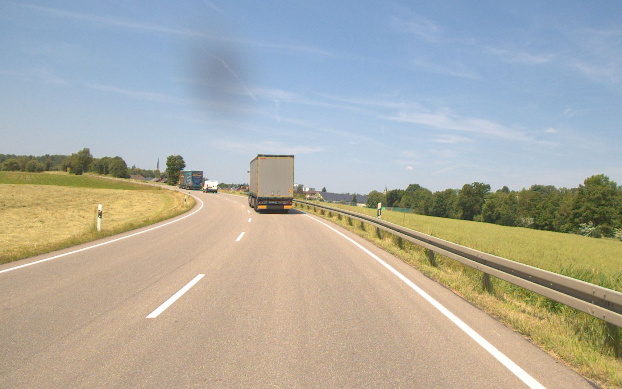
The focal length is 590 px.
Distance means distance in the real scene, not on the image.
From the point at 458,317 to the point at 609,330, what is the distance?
6.59ft

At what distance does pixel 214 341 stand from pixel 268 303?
2.07 m

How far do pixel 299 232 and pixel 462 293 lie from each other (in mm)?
14300

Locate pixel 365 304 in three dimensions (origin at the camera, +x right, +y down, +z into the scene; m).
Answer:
(0.78, 1.50, 8.33)

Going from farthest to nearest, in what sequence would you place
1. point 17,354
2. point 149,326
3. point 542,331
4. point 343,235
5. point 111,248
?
point 343,235, point 111,248, point 149,326, point 542,331, point 17,354

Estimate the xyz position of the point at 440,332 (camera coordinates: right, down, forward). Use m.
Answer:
(1.46, 1.49, 6.57)

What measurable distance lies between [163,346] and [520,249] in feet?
89.4

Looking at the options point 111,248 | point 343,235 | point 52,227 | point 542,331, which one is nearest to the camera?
point 542,331

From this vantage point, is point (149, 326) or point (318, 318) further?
point (318, 318)

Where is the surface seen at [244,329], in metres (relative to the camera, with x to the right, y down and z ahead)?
(-0.75, 1.46, 6.71)

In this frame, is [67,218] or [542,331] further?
[67,218]

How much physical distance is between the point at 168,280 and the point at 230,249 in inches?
223

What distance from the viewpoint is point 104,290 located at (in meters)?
9.32

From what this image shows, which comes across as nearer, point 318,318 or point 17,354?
point 17,354

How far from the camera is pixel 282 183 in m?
40.3

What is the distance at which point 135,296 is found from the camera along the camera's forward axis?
893 cm

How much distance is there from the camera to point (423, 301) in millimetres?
8550

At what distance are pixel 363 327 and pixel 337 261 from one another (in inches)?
266

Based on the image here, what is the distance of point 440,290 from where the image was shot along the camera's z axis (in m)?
9.37

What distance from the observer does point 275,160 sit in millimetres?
40225

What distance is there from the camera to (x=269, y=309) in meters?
7.90

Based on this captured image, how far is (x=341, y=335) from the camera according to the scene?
652 cm

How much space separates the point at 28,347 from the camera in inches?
232
